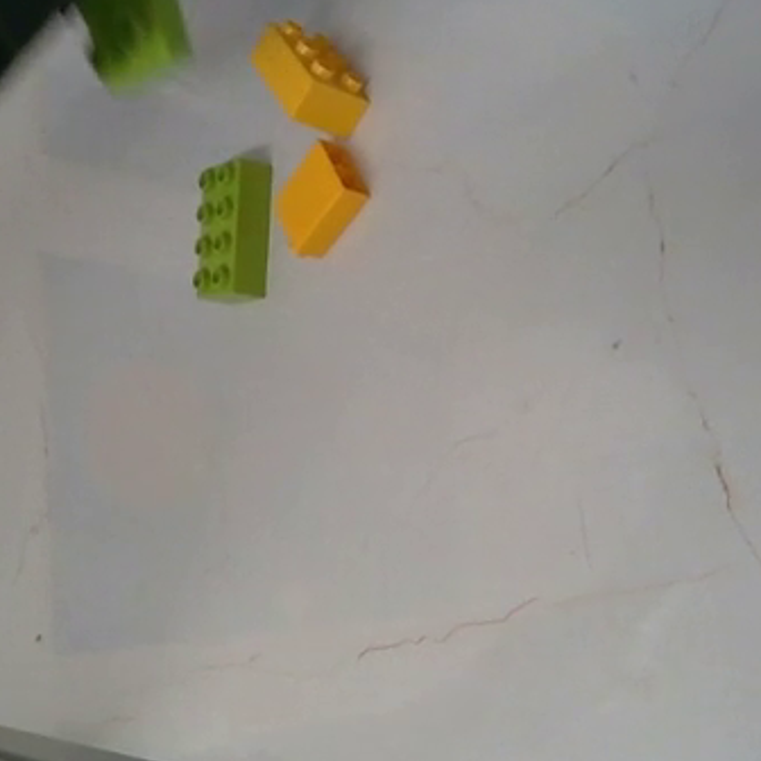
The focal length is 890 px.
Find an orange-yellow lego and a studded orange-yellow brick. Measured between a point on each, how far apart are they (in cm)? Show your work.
Orange-yellow lego: pixel (325, 189), depth ≈ 37.1 cm
Studded orange-yellow brick: pixel (300, 64), depth ≈ 36.0 cm
Difference in the image plane ≈ 4.9 cm
Depth difference = 37.1 − 36.0 = 1.1 cm
Total distance = √(difference in the image plane² + depth difference²) = √(4.9² + 1.1²) = 5.0 cm
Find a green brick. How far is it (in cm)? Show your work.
Position in the image: (234, 204)
Edges: (231, 300), (236, 160)
Size in pixels = √((236 − 231)² + (300 − 160)²) = 140 px
Physical size ≈ 6.5 cm
Distance from the camera = focal length × physical size / size in pixels = 890 × 6.5 / 140 = 41.3 cm
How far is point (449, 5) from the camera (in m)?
0.342
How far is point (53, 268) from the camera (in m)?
0.604
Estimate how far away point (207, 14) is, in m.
0.468
